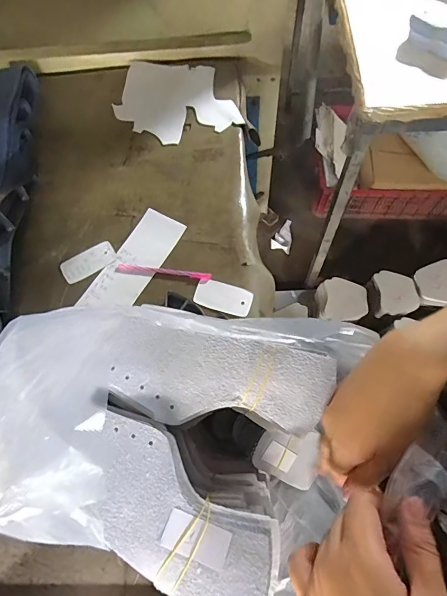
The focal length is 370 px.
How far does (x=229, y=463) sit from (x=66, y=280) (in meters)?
0.461

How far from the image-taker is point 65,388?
1.050 feet

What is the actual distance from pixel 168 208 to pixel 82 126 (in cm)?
33.9

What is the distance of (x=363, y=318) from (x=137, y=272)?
837 mm

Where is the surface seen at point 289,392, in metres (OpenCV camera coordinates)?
(0.059, 0.084, 0.330)

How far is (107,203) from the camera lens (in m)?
0.765

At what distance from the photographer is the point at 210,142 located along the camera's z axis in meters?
0.827

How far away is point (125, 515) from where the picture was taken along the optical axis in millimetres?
288

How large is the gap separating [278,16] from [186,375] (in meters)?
0.902

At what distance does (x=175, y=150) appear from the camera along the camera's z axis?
80.8 centimetres

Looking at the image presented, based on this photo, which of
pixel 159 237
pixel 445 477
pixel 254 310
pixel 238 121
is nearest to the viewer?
pixel 445 477

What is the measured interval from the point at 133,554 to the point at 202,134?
79.1cm

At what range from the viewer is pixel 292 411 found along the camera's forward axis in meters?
0.330

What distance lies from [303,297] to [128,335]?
1.135m

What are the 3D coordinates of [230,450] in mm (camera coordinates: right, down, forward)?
(9, 203, 494)

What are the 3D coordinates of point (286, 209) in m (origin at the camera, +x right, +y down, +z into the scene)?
(0.283, -0.397, 1.671)

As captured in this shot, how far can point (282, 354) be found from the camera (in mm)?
334

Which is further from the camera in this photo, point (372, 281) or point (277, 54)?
point (372, 281)

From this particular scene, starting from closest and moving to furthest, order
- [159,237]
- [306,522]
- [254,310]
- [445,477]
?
[445,477]
[306,522]
[254,310]
[159,237]

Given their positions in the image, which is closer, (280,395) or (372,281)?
(280,395)

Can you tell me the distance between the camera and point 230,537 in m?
0.283

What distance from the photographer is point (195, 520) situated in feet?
0.951

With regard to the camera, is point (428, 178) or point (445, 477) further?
point (428, 178)
